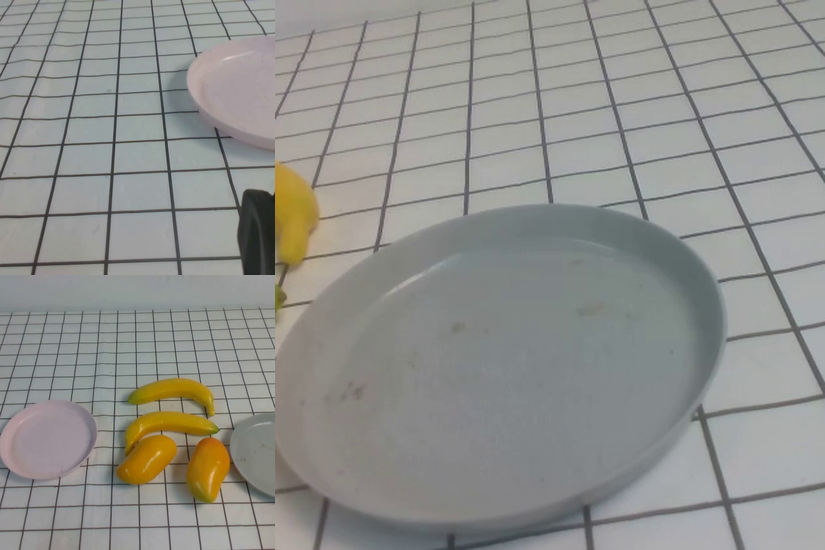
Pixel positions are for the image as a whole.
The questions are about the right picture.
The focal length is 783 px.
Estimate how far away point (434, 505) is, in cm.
28.9
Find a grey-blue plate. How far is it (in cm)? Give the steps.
Position in the image: (499, 363)
Endpoints: (291, 469), (708, 270)
Size in the image = sqrt((708 - 291)**2 + (469 - 270)**2) = 462 px
True size ~ 18.8 cm
Depth = focal length * true size / size in the image = 783 * 18.8 / 462 = 31.9 cm
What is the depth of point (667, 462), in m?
0.289
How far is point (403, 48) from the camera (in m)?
0.646
